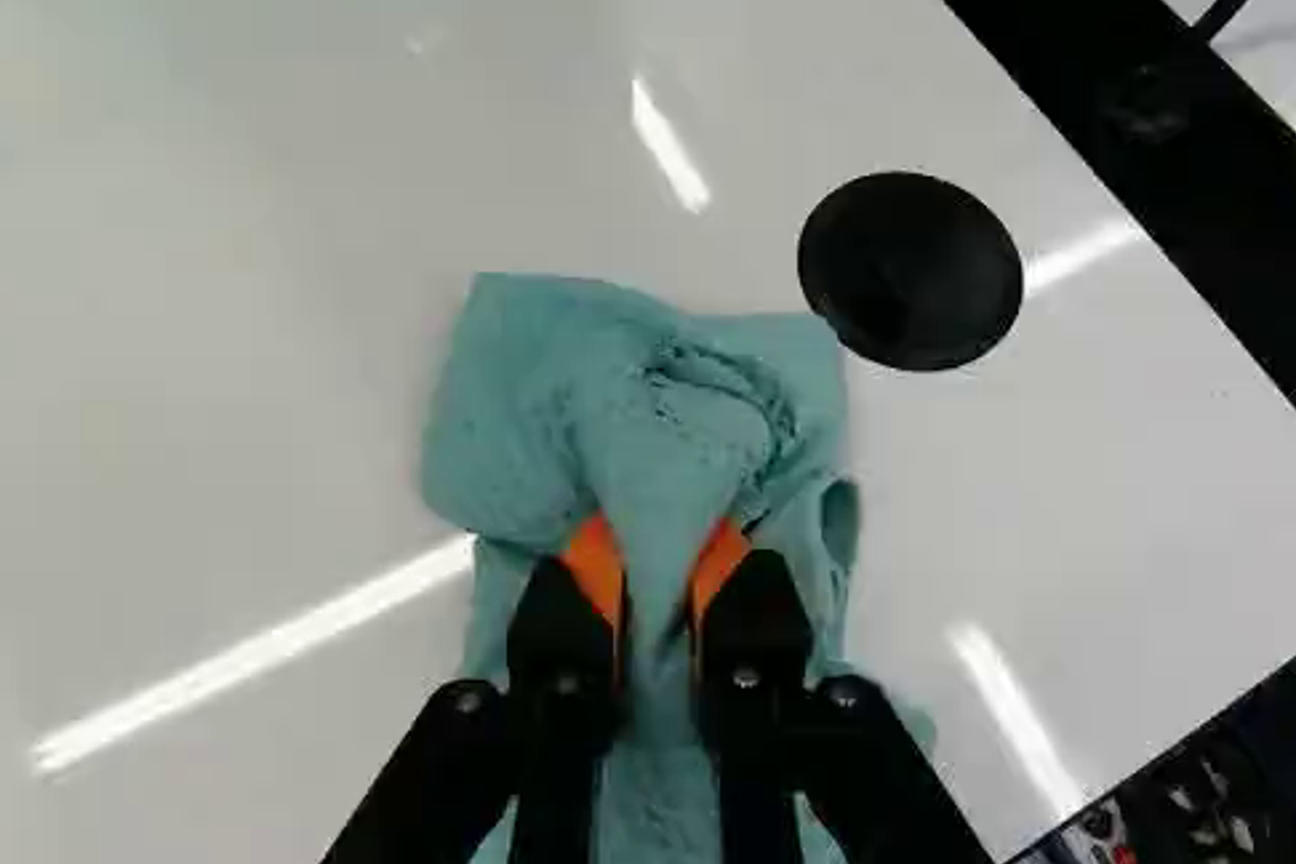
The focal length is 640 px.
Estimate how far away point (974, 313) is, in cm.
25.0
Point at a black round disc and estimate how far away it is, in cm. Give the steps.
Pixel: (910, 268)
Endpoints: (832, 192), (988, 348)
Size in pixels = sqrt((988 - 832)^2 + (348 - 192)^2) = 221 px
Real size: about 9.0 cm
Depth = focal length * real size / size in pixels = 640 * 9.0 / 221 = 26.1 cm
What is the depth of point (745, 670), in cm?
12.1
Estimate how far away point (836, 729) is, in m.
0.12
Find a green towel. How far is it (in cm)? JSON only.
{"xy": [590, 398], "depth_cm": 18.9}
